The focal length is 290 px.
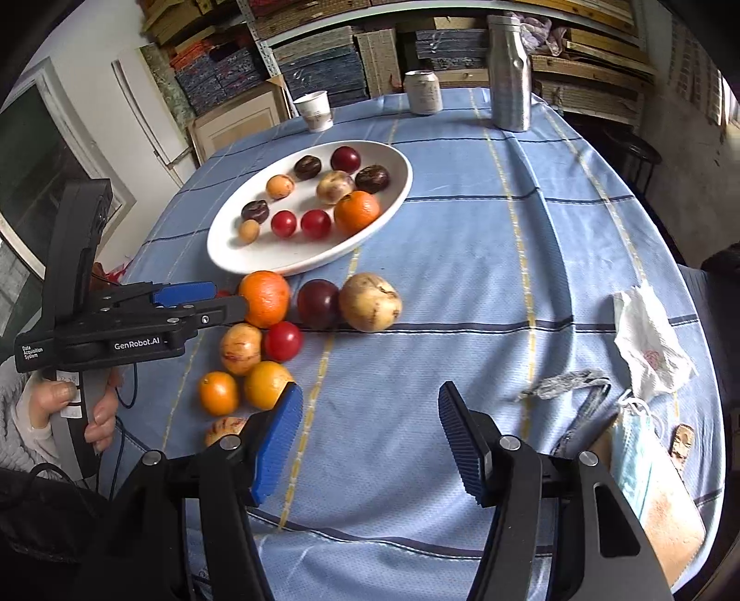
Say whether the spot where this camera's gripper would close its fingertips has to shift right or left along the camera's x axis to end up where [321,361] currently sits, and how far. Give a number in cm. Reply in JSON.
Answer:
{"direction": "left", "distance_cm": 4.1}

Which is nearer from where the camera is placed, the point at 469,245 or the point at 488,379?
the point at 488,379

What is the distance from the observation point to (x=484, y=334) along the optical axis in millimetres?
200

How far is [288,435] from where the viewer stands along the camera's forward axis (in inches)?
3.99

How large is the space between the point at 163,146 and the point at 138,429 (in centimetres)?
161.0

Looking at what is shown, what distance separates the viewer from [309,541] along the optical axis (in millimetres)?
132

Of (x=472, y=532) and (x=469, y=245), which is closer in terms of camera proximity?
(x=472, y=532)

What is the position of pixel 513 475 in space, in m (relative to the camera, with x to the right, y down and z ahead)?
(0.038, 0.042, 0.060)

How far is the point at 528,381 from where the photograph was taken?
17.1 centimetres

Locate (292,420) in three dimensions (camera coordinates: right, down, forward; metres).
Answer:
(-0.033, 0.043, 0.108)

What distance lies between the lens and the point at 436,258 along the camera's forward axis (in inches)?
9.80

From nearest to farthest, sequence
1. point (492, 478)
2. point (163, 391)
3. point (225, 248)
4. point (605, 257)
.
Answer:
point (492, 478), point (605, 257), point (163, 391), point (225, 248)

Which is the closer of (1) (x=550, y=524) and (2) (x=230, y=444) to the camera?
(2) (x=230, y=444)

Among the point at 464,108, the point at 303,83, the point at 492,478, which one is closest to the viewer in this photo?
the point at 492,478

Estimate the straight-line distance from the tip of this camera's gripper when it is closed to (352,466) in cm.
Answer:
8.0

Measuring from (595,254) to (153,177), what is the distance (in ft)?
5.763

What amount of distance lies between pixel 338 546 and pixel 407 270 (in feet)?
0.734

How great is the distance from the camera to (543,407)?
0.510ft

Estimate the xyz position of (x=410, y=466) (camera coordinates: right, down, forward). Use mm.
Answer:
(25, 97, 164)

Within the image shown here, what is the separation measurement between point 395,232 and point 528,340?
0.166 meters

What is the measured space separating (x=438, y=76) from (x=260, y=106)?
869mm

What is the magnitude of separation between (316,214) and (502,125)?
0.360 meters

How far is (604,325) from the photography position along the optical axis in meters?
0.175

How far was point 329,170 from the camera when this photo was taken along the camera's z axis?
0.364 metres

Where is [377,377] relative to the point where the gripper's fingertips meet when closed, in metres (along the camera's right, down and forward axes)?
(0.003, 0.009, 0.075)

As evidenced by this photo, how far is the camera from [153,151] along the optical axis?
0.996 metres

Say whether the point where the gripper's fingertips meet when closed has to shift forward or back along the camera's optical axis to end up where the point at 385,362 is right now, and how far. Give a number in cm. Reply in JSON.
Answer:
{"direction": "forward", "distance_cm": 8.0}
